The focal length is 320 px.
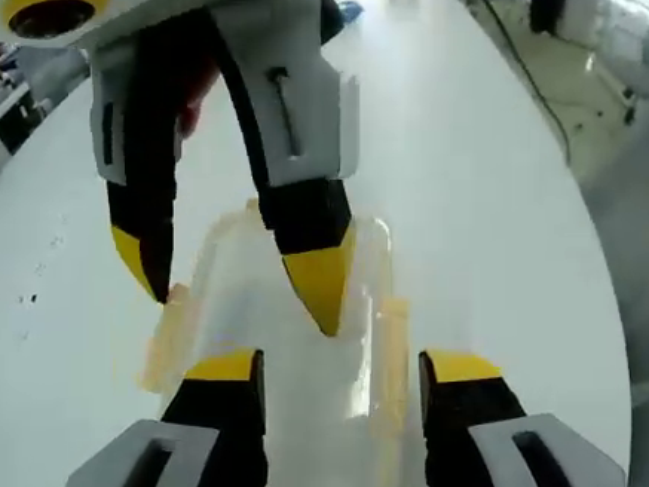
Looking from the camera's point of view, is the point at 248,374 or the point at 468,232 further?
the point at 468,232

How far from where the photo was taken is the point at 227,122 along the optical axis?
37.3 centimetres

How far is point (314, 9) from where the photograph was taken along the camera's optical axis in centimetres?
7.1

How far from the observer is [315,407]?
18.1 centimetres

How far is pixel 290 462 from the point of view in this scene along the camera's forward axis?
162 millimetres

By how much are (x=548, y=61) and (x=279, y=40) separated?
3043 mm

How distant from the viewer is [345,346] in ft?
0.661

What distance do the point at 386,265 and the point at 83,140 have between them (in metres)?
0.586

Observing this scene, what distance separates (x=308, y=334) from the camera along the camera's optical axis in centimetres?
21.0

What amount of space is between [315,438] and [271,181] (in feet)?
0.526

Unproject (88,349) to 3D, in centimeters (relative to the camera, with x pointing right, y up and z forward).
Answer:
(-21.5, -10.5, 21.6)

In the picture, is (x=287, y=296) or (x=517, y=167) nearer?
(x=287, y=296)

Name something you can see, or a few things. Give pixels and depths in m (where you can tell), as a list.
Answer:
- clear plastic food container [287,380]
- white table [480,235]: 0.231 m
- yellow latch [162,330]

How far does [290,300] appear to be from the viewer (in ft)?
0.742

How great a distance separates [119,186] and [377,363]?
0.175 m

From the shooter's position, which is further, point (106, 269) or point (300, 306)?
point (106, 269)

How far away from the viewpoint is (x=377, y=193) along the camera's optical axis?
0.886 feet

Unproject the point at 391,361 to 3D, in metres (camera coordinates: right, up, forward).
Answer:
(0.041, -0.076, 0.187)
